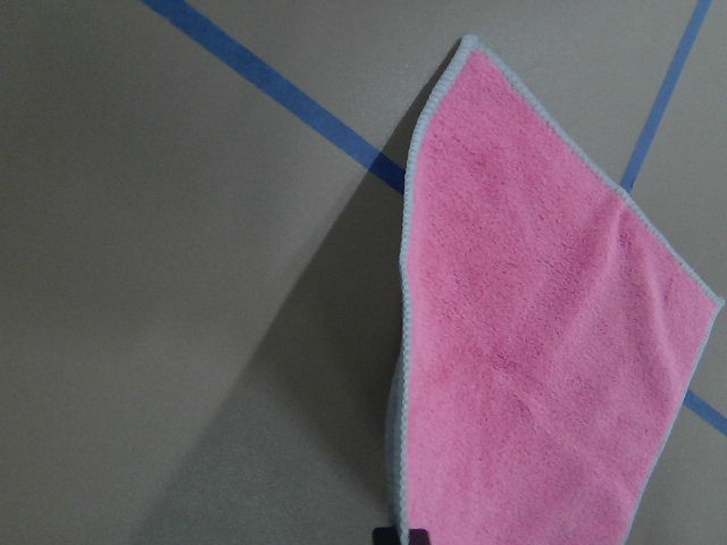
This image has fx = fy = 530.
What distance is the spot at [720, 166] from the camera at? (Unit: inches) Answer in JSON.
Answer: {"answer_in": 13.1}
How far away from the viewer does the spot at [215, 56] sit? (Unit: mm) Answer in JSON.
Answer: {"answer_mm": 201}
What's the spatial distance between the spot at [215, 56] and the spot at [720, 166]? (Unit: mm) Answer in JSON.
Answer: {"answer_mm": 312}
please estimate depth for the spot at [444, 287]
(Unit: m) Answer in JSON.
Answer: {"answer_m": 0.245}
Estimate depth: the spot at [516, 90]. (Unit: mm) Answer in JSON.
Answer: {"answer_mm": 262}
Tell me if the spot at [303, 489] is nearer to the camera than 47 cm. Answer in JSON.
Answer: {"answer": true}
